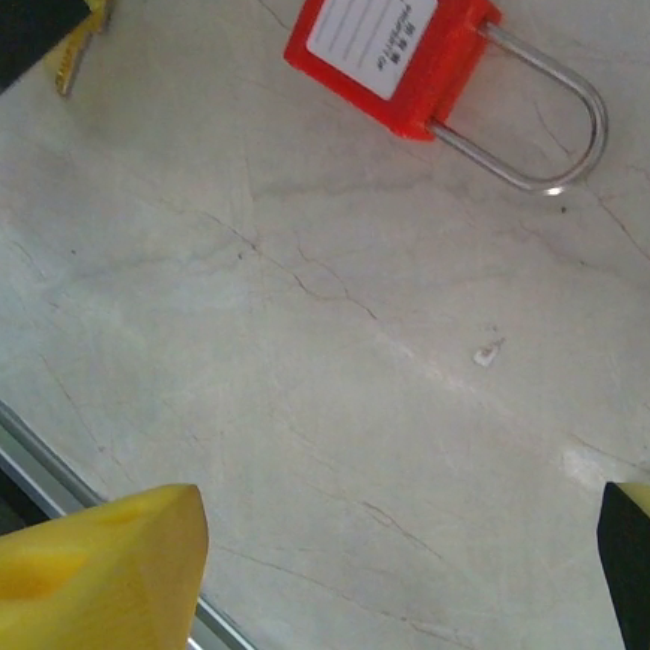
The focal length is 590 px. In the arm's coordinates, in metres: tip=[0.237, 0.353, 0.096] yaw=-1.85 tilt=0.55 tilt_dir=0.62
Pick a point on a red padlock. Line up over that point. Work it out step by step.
Red padlock: pixel (392, 33)
Where the gripper would land: (527, 380)
Gap right in the image ≈ -0.030 m
Gap up in the image ≈ 0.093 m
Image right, in the arm's axes = (cos(yaw), sin(yaw)) = (cos(-1.85), sin(-1.85)) = (-0.276, -0.961)
Image up, in the arm's axes = (-sin(yaw), cos(yaw)) = (0.961, -0.276)
Move = gap right × image right + gap up × image up = -0.030 × (-0.276, -0.961) + 0.093 × (0.961, -0.276) = (0.098, 0.003) m
Goal = tip + move = (0.237, 0.353) + (0.098, 0.003) = (0.335, 0.356) m
Distance to move = √(0.098² + 0.003²) = 0.098 m
Lined up before the move (within 0.02 m)? 0.098 ≥ 0.02, so no
